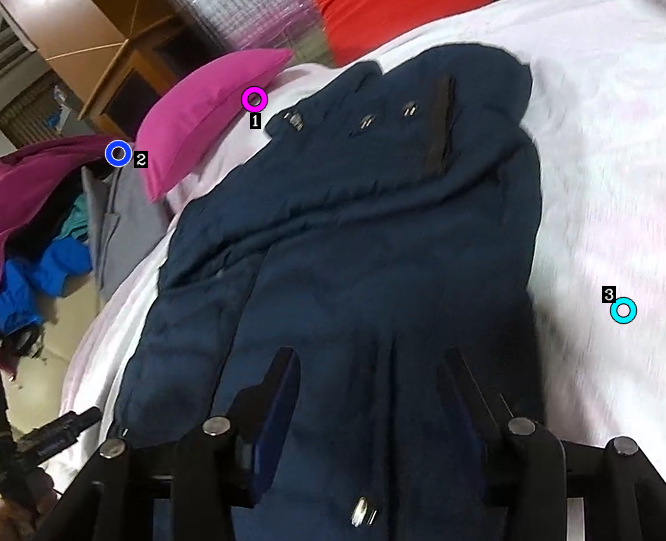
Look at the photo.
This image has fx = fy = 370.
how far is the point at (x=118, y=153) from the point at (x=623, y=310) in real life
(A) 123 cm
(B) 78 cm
A

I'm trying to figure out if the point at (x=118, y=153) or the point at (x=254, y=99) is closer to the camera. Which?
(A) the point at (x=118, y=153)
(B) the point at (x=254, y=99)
B

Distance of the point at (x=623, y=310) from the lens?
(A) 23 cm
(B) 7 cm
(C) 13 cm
C

